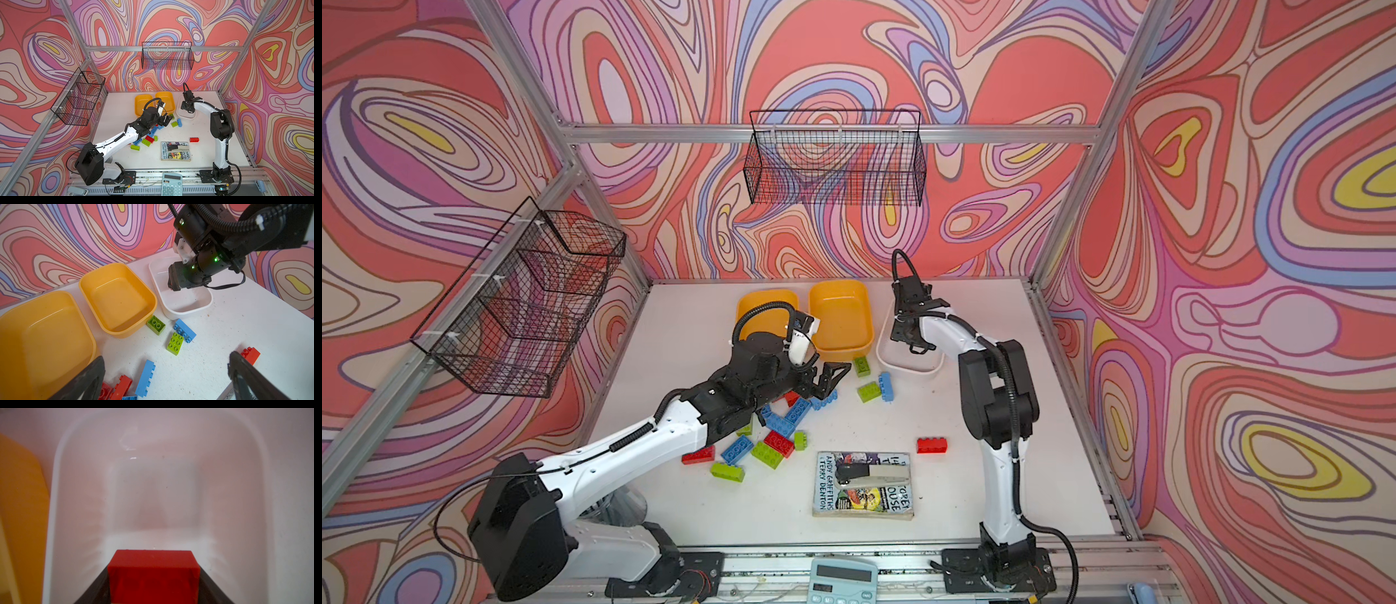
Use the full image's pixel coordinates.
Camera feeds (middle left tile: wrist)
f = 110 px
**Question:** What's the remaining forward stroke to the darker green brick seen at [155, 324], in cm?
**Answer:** Roughly 20.3 centimetres.

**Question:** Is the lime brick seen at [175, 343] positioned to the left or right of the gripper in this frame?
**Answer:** Right.

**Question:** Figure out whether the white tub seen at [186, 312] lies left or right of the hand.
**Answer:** Right.

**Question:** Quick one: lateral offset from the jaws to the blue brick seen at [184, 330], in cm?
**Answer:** Right by 7.8 centimetres.

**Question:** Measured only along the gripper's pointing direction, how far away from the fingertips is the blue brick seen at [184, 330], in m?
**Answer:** Roughly 0.179 metres.

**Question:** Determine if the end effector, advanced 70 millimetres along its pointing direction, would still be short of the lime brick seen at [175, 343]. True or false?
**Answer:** True.

